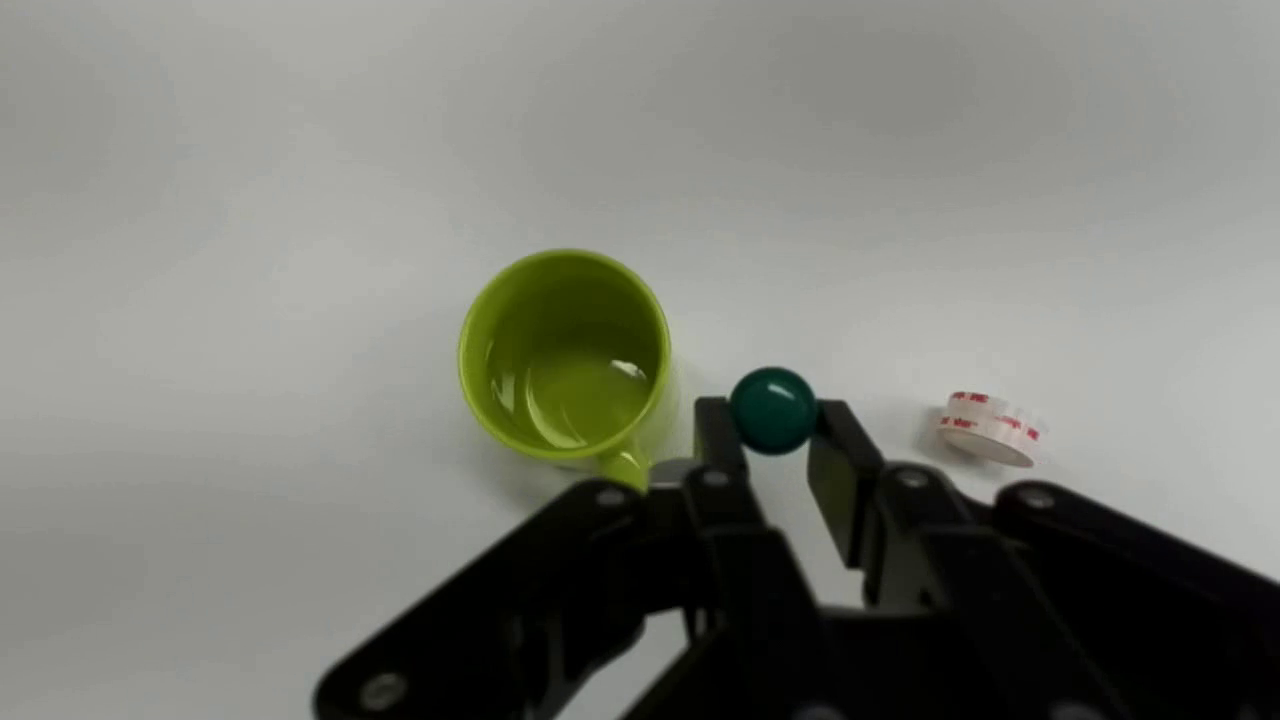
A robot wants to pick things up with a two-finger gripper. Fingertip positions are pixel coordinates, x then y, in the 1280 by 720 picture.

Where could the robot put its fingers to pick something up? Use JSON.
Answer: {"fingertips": [[920, 455], [1028, 404]]}

